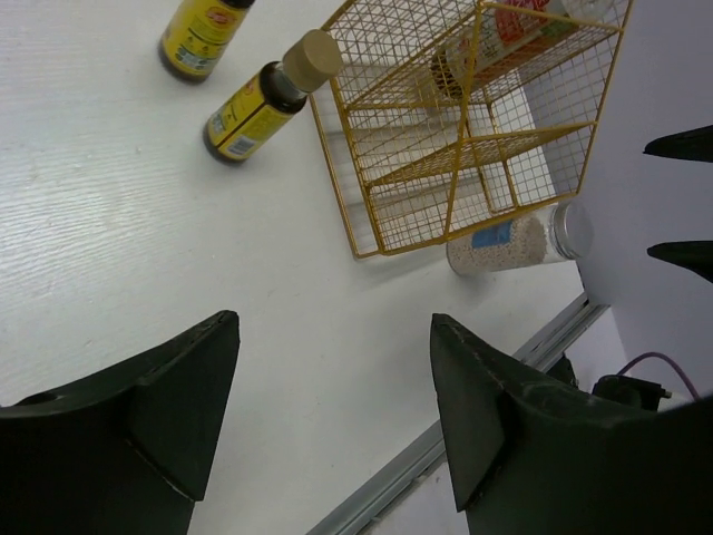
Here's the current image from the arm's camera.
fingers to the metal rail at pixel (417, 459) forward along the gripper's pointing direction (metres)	0.059
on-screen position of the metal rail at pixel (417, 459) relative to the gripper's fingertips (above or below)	below
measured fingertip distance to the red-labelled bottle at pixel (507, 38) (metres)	0.395
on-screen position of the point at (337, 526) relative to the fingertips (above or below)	below
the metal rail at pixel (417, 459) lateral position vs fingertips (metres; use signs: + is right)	+0.079
